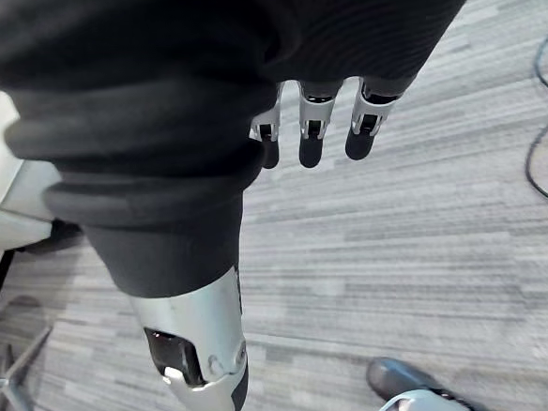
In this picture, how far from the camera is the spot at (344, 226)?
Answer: Around 27.5in
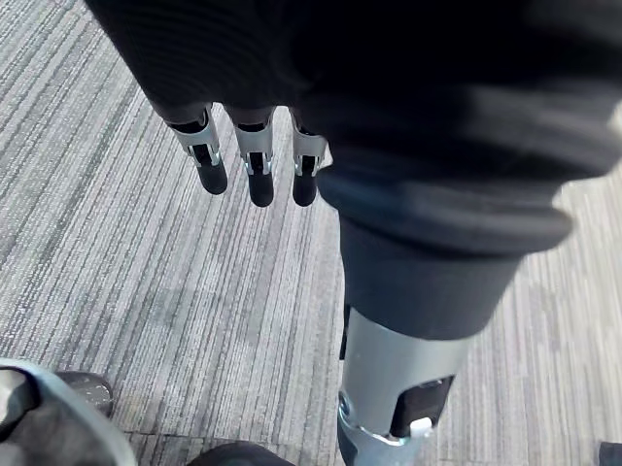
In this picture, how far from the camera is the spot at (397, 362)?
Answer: Around 2.8in
